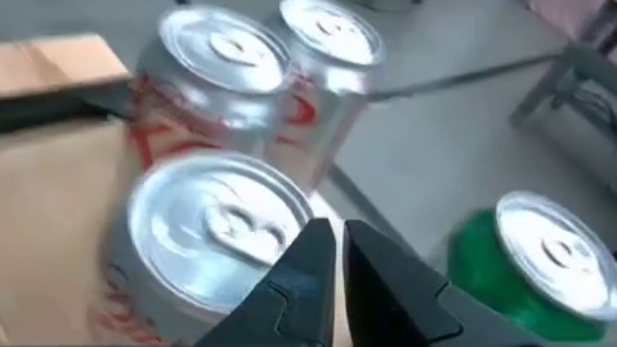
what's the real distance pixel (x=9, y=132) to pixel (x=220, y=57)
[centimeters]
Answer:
About 33.7cm, straight-line.
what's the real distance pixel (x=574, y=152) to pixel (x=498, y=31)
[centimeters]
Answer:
About 126.3cm, straight-line.
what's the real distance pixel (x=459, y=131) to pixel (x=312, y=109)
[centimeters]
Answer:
About 233.0cm, straight-line.
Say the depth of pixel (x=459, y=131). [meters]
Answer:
Looks like 2.438m.
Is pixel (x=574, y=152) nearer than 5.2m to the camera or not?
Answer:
yes
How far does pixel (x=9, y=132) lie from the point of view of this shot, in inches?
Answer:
Pixel (x=9, y=132) sits about 17.1in away.
